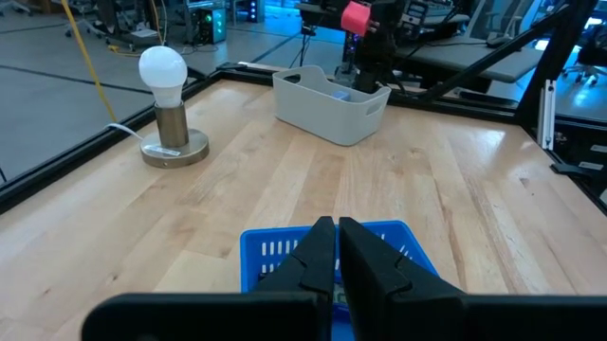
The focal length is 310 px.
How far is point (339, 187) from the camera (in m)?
0.435
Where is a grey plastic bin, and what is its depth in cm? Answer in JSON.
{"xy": [340, 119], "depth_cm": 51.1}
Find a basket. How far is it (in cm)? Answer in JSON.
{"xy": [266, 242], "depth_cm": 26.2}
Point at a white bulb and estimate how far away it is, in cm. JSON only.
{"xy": [163, 67], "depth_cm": 38.9}
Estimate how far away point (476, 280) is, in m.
0.314
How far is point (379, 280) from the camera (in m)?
0.064
